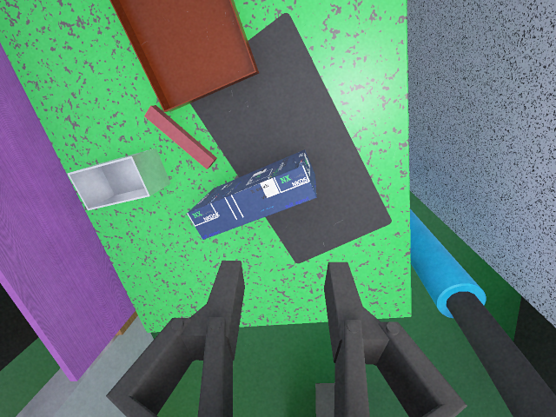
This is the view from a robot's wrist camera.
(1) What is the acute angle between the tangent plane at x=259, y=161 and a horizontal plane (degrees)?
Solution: 0
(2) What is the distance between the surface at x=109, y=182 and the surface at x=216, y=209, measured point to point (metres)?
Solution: 0.292
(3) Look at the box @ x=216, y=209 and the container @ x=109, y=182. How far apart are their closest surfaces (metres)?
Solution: 0.087
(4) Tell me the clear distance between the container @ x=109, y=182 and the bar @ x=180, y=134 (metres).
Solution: 0.043
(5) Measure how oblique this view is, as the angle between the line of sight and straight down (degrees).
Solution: 24
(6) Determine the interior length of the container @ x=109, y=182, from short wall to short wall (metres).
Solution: 0.125
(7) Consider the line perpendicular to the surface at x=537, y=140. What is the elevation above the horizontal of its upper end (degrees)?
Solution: 0
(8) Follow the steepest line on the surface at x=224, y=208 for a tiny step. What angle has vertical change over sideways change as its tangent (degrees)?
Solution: 0
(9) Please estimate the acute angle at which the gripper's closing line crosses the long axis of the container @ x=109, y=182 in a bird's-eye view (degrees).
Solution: 14
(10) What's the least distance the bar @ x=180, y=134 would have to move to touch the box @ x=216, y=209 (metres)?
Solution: 0.039
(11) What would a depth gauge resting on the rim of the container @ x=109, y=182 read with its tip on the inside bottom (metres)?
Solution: 0.071
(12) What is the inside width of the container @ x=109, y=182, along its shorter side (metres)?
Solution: 0.065
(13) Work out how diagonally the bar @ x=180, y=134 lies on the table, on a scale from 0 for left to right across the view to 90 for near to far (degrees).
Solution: 42
